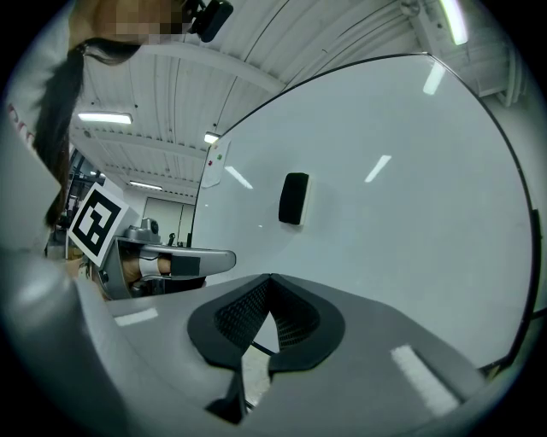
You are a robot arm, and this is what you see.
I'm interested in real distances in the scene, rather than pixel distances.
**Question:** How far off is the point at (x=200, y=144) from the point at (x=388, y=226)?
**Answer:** 2738 millimeters

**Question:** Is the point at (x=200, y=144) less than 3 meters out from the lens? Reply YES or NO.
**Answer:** YES

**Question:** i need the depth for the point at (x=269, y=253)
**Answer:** 291 millimeters

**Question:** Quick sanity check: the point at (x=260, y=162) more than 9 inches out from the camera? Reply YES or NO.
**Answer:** YES

